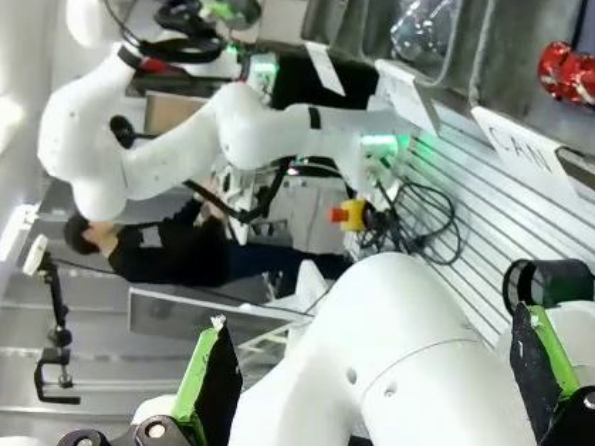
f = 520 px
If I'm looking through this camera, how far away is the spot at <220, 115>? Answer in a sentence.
The distance from the camera to the spot at <220, 115> is 98.9 centimetres.

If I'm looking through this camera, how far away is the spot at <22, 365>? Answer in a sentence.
The distance from the camera to the spot at <22, 365> is 297.4 centimetres.

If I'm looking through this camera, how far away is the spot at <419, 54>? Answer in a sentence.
The distance from the camera to the spot at <419, 54> is 63.9 centimetres.

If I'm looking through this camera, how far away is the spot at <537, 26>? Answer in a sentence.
The distance from the camera to the spot at <537, 26> is 47.4 centimetres.

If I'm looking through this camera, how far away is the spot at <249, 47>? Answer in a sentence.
The distance from the camera to the spot at <249, 47> is 177.6 centimetres.

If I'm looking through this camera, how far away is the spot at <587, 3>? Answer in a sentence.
The distance from the camera to the spot at <587, 3> is 43.1 centimetres.

